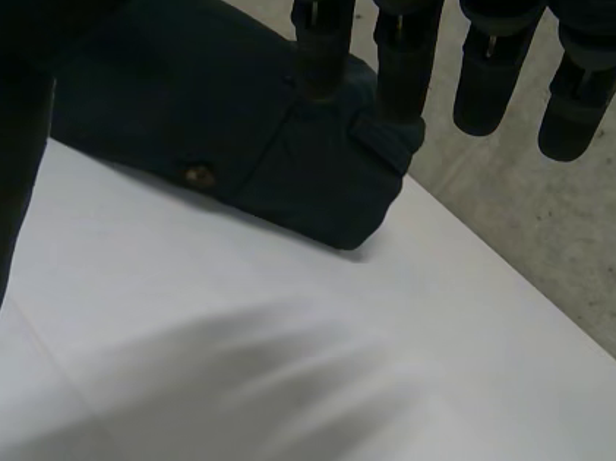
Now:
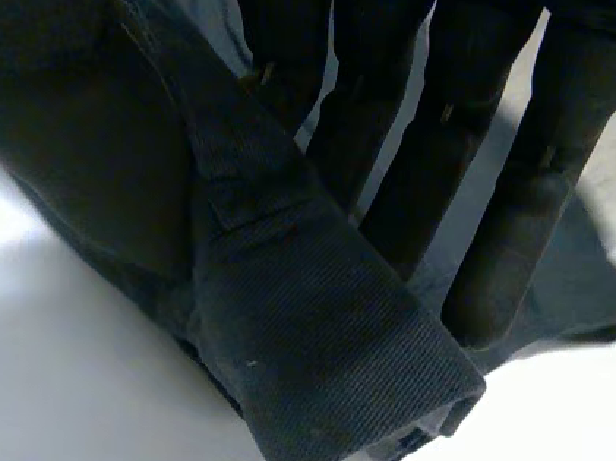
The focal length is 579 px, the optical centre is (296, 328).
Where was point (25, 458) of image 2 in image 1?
out of view
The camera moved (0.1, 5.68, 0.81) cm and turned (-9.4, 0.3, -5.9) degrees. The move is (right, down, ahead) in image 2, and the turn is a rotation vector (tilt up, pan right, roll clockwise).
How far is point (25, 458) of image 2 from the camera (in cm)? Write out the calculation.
In image 1: out of view, so can't triangulate
Depth by eye ≈ 15.2 cm
